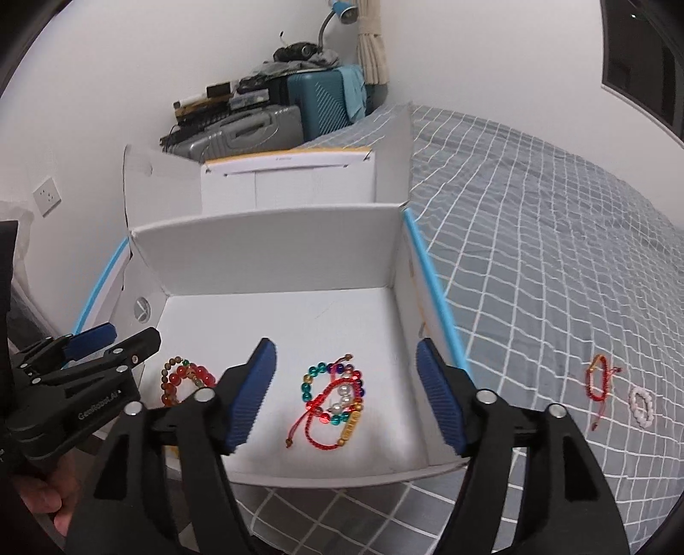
Give the depth of point 326,278 relative to the camera. Answer: Looks like 0.319 m.
How far does the box at 273,247 lie from the point of view of this shot? Answer: Estimated at 0.281 m.
Looking at this photo, is the grey checked bedspread at 533,265 or the red beads at 188,375 farther from where the picture was taken? Answer: The grey checked bedspread sits farther back.
Say the depth of the multicolour beads at 310,380. Answer: 0.246 m from the camera.
how far behind point 155,347, depth-wise, is point 310,331? Answer: Something like 0.144 m.
What's the z-distance of point 252,462 from the camera? Answer: It's roughly 0.188 m from the lens.
